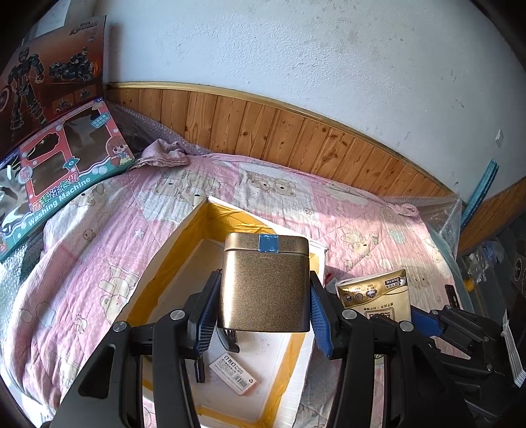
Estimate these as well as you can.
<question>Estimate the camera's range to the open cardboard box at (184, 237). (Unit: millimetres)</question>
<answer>I'd estimate 308 millimetres.</answer>
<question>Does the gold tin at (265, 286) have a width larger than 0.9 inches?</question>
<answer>yep</answer>
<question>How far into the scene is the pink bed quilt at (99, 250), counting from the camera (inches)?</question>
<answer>It's about 12.3 inches away.</answer>
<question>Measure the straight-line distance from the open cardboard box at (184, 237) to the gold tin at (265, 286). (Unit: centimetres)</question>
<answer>About 24.7 centimetres.</answer>
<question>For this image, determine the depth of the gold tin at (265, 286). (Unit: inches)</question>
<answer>Depth: 3.8 inches.</answer>
